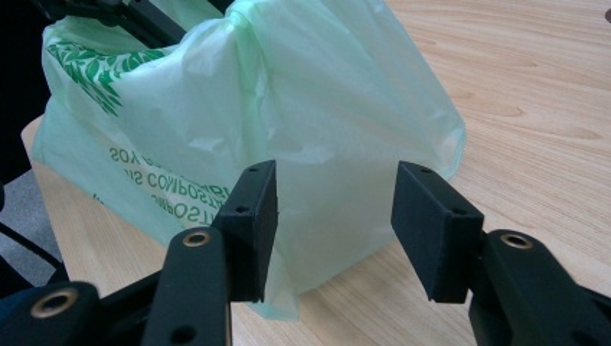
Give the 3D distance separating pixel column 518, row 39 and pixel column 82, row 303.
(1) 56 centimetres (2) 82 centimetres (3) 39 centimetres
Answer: 3
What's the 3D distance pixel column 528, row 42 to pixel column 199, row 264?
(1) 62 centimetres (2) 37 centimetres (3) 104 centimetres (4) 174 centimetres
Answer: 2
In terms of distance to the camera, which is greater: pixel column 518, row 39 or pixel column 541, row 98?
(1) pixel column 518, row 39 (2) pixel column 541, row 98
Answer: 1
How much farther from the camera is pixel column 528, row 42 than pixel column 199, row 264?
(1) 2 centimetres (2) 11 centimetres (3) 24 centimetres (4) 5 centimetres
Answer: 3
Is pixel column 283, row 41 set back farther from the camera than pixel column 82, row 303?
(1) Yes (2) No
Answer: 1
